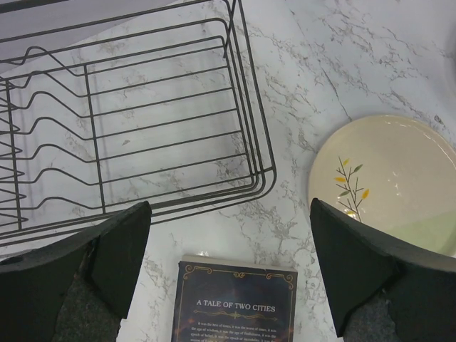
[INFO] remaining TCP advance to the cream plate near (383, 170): 16 cm.
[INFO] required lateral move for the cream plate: Right.
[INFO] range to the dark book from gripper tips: 23 cm.
